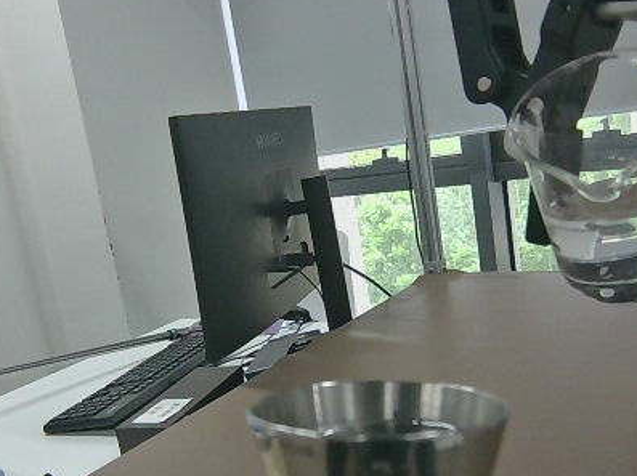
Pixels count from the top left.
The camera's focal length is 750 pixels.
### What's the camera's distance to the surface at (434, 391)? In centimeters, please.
About 15.6 centimeters.

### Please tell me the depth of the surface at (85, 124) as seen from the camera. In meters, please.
About 2.390 meters.

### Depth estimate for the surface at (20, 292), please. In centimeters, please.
About 260.0 centimeters.

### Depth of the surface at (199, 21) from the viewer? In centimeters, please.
About 288.9 centimeters.

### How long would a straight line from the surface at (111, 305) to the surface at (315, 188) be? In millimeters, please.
About 1530 millimeters.

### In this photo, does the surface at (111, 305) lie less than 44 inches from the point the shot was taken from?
Nope.

